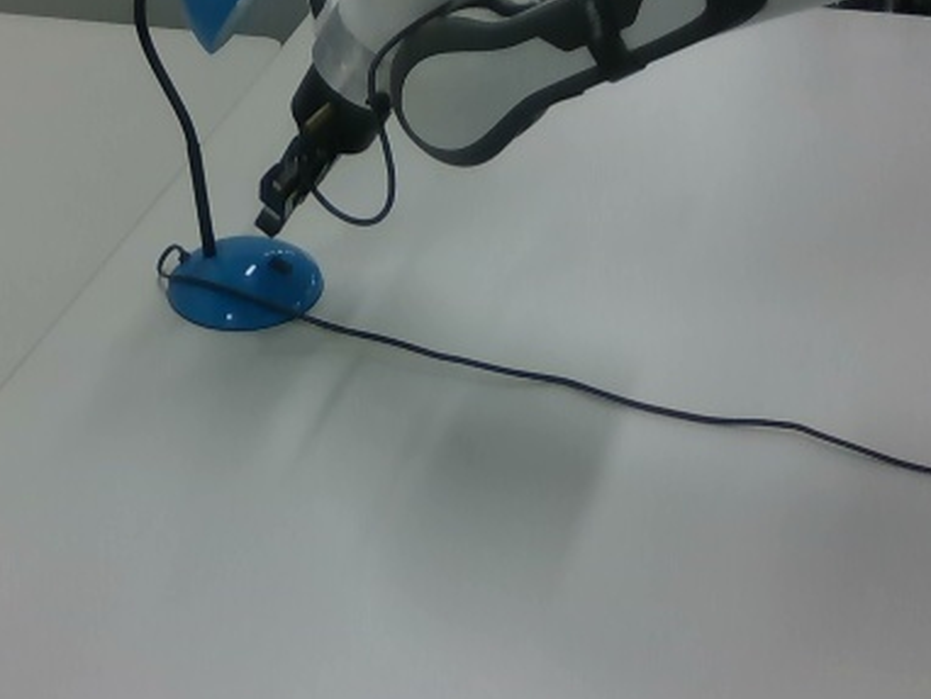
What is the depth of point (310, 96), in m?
1.162
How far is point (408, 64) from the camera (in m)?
1.004
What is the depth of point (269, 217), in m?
1.271
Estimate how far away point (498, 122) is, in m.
0.989
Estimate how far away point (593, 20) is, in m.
0.934
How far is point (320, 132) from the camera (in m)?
1.170
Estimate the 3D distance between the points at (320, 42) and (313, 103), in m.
0.049
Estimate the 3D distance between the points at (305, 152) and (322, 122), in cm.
3.2
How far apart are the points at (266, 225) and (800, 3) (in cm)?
49.7
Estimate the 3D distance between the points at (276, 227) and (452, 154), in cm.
28.8
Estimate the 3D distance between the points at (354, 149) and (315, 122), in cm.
4.0
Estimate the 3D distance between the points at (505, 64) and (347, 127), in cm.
21.4
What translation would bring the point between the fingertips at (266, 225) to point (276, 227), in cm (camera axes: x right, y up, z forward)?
0.8, -0.3, -1.3
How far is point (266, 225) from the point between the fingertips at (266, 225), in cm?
1.8
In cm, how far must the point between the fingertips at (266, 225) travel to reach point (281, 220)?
2.3
